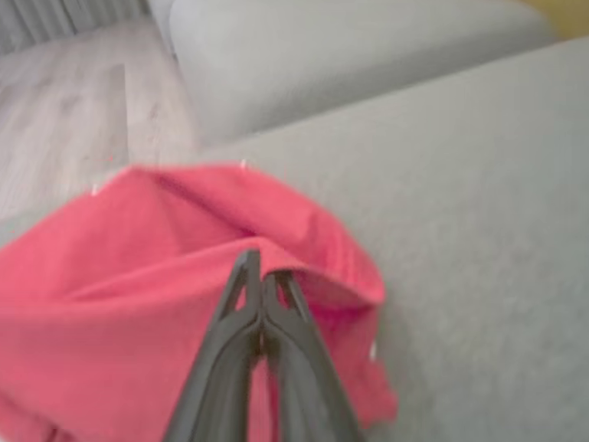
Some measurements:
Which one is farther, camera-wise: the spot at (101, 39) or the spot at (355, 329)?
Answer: Farther: the spot at (101, 39)
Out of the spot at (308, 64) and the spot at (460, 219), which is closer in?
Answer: The spot at (460, 219) is the nearer one.
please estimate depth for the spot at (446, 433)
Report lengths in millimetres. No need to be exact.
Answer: Somewhere near 141 mm.
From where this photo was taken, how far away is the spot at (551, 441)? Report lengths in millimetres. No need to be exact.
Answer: Close to 136 mm.
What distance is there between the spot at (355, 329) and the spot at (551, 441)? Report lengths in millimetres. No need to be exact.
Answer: It's about 78 mm.
